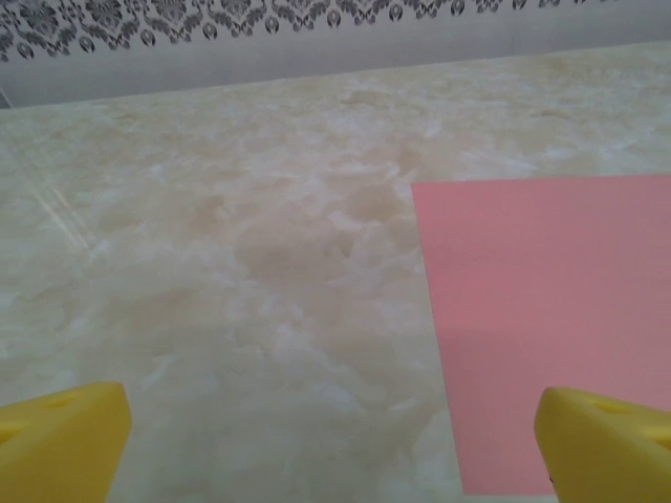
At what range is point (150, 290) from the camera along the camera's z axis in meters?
0.236

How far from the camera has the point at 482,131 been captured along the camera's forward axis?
12.66 inches

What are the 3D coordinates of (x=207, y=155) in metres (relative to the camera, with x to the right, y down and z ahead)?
(-0.096, -0.079, 0.326)

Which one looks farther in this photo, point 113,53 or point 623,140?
point 113,53

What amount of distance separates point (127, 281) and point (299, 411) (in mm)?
133

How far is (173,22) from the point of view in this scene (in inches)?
15.27

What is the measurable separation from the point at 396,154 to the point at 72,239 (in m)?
0.233

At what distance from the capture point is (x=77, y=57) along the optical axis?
40.2 centimetres

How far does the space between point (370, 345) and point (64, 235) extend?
0.218 meters

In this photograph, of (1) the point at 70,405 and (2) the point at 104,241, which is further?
(2) the point at 104,241

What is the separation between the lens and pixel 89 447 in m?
0.081

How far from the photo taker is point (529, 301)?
0.213m

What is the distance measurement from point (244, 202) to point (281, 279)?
0.075 m

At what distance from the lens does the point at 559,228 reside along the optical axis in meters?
0.246

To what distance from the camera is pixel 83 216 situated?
0.939ft

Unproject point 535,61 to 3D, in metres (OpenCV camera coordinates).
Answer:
(0.201, -0.189, 0.398)

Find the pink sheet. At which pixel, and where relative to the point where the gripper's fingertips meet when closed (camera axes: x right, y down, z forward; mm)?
(545,314), offset (109, -4, 113)
